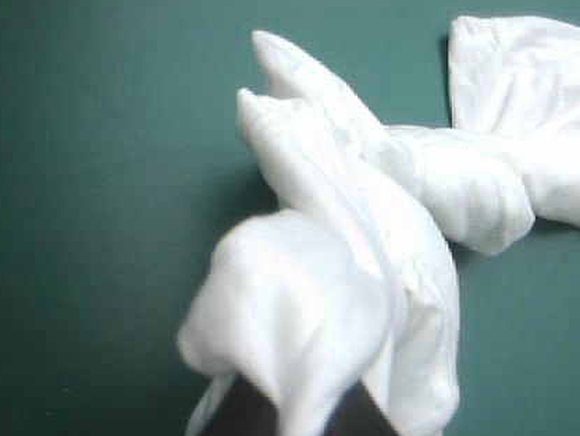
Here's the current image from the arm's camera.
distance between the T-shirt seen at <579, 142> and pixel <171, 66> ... 25 cm
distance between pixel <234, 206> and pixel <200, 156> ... 3 cm
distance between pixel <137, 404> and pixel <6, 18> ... 22 cm
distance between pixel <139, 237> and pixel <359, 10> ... 19 cm
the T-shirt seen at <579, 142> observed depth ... 42 cm
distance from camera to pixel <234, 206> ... 38 cm
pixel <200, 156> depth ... 38 cm
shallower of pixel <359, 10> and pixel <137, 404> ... pixel <137, 404>
